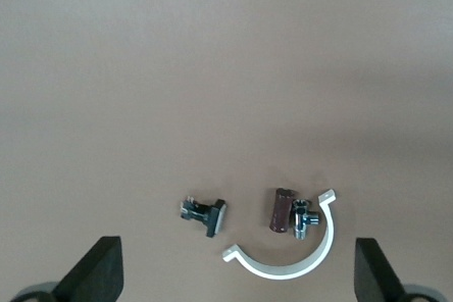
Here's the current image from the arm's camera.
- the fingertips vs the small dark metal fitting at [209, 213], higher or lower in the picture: Lower
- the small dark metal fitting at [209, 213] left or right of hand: Left
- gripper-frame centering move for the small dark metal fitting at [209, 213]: Left: 71 mm, then down: 130 mm
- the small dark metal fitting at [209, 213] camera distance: 593 mm
